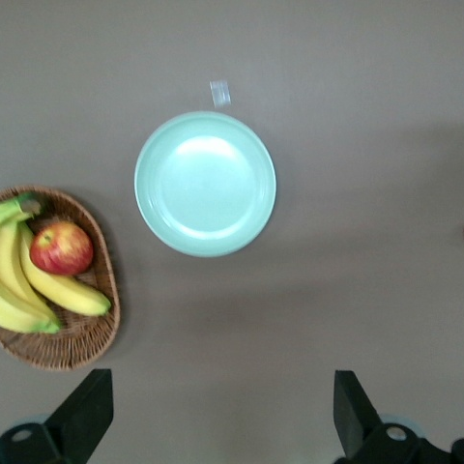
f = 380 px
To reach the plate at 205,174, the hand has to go left.
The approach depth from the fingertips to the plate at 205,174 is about 0.385 meters.
